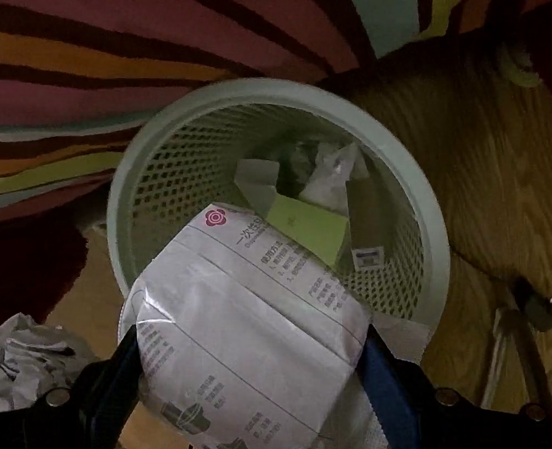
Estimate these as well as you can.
relative depth the surface at column 94, row 326 wrt the surface at column 297, row 100: 18.9 inches
far object the surface at column 156, row 238 vs the surface at column 67, row 56: the surface at column 156, row 238
depth to the flat printed packet at pixel column 247, row 350: 3.7 inches
shallower of the surface at column 79, row 78 and the surface at column 85, row 114: the surface at column 79, row 78
the surface at column 515, row 369 depth: 15.7 inches
